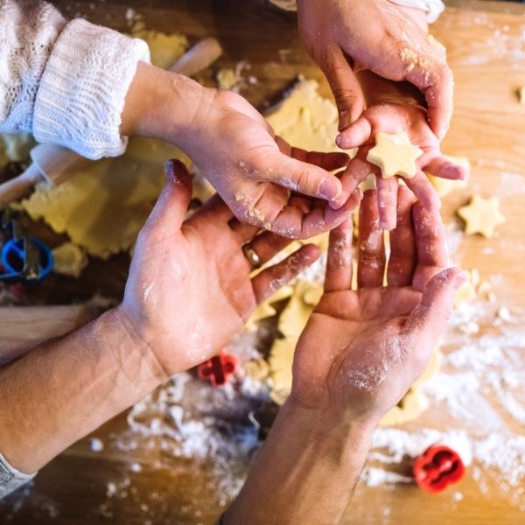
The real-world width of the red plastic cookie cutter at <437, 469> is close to 5 cm.
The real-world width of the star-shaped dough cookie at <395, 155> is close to 4 cm.
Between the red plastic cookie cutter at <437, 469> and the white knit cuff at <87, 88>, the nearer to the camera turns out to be the white knit cuff.
